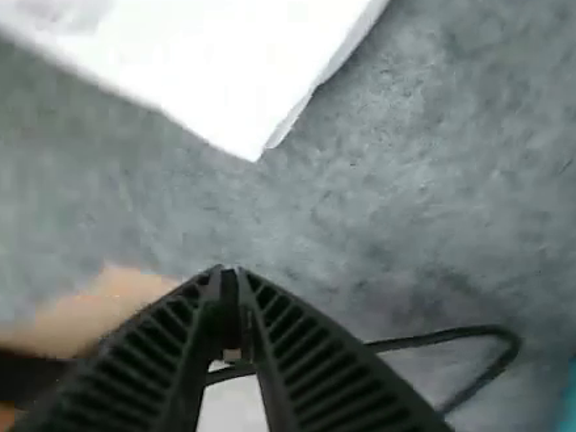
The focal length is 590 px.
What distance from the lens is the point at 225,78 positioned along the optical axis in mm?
174

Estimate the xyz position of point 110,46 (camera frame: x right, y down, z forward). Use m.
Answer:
(-0.051, -0.049, 0.171)

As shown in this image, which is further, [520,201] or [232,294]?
[520,201]

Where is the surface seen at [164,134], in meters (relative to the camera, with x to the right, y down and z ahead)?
(-0.039, -0.026, 0.189)

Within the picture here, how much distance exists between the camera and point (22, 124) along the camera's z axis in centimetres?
19.2

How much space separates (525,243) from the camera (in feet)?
0.662

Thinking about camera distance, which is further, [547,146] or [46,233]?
[46,233]

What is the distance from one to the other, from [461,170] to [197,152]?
84mm

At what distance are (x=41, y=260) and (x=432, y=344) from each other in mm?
157

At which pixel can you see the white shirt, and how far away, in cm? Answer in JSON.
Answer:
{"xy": [222, 15], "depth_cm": 16.2}

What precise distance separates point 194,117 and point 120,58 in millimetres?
28

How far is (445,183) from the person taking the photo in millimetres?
189

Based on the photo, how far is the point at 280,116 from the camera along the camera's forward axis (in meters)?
0.180

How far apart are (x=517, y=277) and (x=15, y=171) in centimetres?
17.9

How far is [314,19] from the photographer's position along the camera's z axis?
15.9 centimetres

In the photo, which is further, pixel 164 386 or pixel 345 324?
pixel 345 324

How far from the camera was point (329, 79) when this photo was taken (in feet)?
0.559

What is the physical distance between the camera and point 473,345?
9.34 inches
